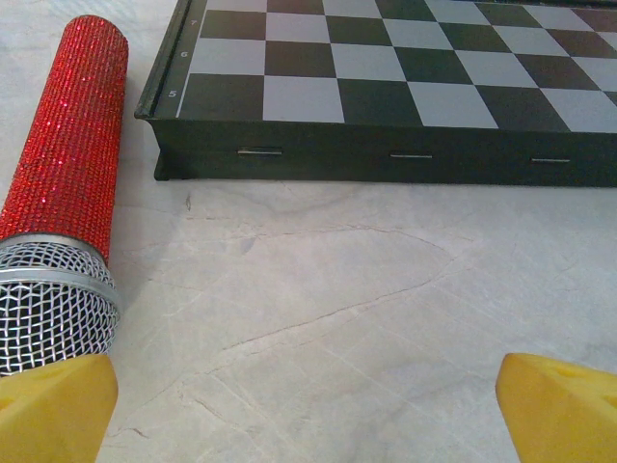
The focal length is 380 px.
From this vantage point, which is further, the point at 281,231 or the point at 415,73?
the point at 415,73

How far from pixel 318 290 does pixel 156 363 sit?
73 mm

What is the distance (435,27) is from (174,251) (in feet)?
0.749

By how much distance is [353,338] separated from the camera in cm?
16.0

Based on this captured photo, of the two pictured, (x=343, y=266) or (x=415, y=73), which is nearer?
(x=343, y=266)

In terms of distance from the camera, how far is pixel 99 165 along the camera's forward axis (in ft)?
0.556

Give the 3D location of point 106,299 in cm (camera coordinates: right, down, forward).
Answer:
(-6.9, 2.3, 13.2)

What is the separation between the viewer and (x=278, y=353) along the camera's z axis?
154mm

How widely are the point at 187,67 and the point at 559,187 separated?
22.9 centimetres

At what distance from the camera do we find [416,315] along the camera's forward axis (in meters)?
0.169

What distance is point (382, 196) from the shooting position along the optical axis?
0.698ft

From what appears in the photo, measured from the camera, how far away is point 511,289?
0.593 ft

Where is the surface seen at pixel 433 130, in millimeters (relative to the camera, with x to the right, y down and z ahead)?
(66, -51, 190)

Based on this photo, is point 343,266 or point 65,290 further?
point 343,266

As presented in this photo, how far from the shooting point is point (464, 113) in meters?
0.198

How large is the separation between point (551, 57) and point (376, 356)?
0.231m

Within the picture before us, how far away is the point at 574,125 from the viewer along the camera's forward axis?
19.9 cm

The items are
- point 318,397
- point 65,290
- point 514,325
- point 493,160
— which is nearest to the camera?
point 65,290

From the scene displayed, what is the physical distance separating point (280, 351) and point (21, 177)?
126 millimetres

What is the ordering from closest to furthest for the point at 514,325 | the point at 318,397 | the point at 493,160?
the point at 318,397
the point at 514,325
the point at 493,160

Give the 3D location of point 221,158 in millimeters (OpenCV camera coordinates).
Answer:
(-43, -39, 197)

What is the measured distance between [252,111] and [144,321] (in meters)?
0.109

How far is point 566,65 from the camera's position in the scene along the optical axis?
240 millimetres
